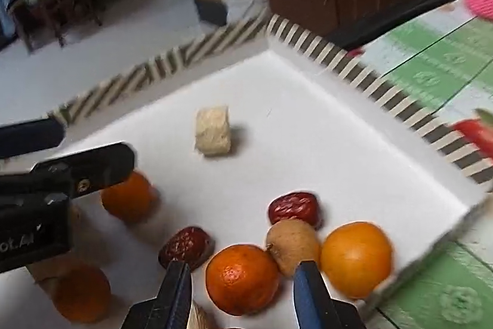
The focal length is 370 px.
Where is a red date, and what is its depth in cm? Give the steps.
Location: (301, 206)
Edges: (268, 206), (320, 210)
Span in the image = √((320 − 268)² + (210 − 206)²) = 52 px
Physical span ≈ 2.7 cm
Depth = focal length × physical span ÷ span in the image = 370 × 2.7 ÷ 52 = 19.2 cm
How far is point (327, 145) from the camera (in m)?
0.229
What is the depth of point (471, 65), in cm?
27.1
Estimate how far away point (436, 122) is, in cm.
18.3
